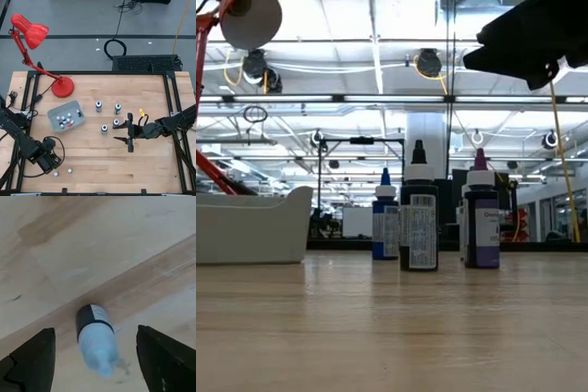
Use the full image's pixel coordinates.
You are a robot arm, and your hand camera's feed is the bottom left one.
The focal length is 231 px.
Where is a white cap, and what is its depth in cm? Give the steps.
Location: (96, 339)
Edge pixels: (93, 323), (104, 376)
Apparent size = √((104 - 93)² + (376 - 323)²) = 54 px
Real size ≈ 2.4 cm
Depth = focal length · real size / apparent size = 231 · 2.4 / 54 = 10.3 cm
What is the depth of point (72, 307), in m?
0.14
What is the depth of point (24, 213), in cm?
11.7
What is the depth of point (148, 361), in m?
0.09
